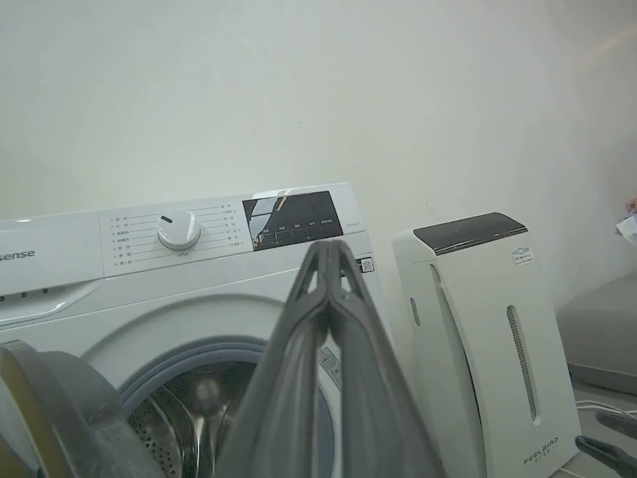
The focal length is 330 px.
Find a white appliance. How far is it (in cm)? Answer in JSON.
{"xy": [495, 392], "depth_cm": 79.9}
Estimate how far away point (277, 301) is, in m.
0.481
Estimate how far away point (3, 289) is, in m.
0.365
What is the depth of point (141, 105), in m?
0.980
